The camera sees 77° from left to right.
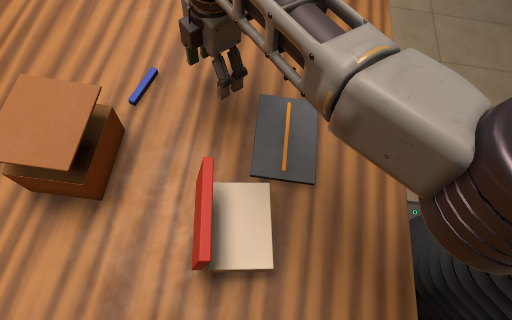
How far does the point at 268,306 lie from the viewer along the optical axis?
1.637 ft

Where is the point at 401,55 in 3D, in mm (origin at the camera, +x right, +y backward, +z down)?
(110, -244, -79)

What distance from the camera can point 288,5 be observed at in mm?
285

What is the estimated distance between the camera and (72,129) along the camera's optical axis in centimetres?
44.7

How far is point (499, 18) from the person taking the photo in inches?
86.71

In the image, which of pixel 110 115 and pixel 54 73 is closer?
pixel 110 115

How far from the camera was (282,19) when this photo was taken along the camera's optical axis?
274 millimetres

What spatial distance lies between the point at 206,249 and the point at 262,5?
278mm

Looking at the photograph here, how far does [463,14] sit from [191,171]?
7.978 ft

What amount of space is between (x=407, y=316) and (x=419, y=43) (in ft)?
6.49

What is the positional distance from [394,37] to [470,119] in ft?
6.88

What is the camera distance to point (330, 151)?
0.62 meters

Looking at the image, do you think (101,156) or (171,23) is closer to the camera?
(101,156)

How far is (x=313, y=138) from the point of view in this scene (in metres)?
0.62

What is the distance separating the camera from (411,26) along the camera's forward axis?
209.1 cm

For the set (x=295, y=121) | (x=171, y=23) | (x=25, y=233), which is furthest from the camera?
(x=171, y=23)

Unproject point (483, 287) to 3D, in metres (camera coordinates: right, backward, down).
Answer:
(0.424, -0.600, 0.237)

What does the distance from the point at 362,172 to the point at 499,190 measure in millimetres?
423

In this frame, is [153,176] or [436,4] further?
[436,4]

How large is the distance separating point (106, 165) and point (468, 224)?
1.670 ft

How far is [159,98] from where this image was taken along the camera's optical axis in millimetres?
637

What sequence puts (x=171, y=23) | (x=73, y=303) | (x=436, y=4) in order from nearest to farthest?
(x=73, y=303) → (x=171, y=23) → (x=436, y=4)

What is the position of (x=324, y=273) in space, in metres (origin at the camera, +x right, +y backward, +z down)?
(0.112, -0.527, 0.185)
